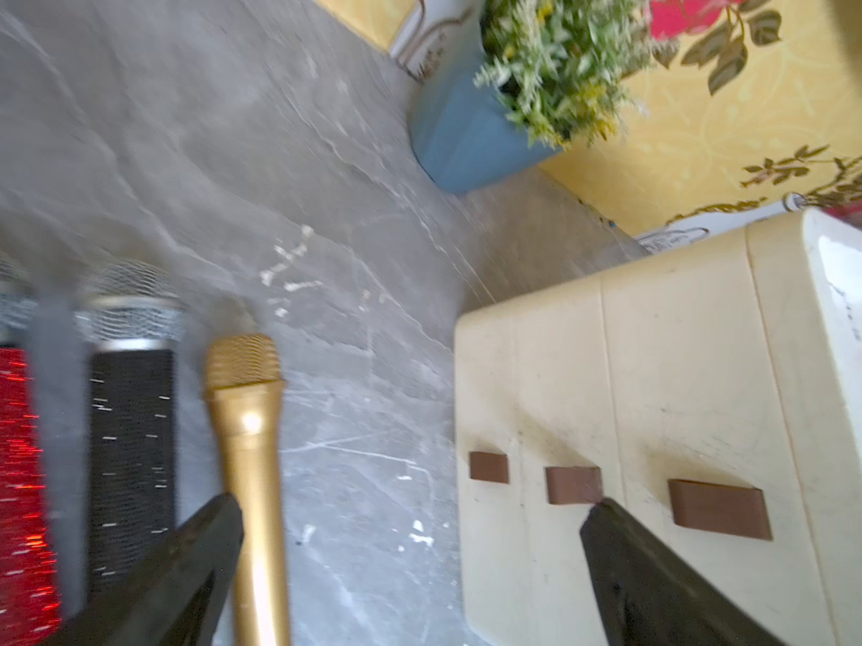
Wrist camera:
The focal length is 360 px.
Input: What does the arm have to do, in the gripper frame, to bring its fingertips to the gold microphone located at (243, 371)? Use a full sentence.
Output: The gripper should go 96 millimeters to the left, 37 millimeters down and 114 millimeters forward.
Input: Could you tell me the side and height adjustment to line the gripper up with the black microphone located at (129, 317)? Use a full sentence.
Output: The move is 141 millimeters to the left and 4 millimeters up.
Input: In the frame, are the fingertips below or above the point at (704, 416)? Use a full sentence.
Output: The fingertips appear below the point at (704, 416) in the frame.
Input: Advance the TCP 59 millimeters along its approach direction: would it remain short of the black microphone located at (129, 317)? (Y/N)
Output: Y
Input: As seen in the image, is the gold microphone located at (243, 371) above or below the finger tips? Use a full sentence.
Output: The gold microphone located at (243, 371) appears above the finger tips in the image.
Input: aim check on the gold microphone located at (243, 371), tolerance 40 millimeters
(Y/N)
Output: N
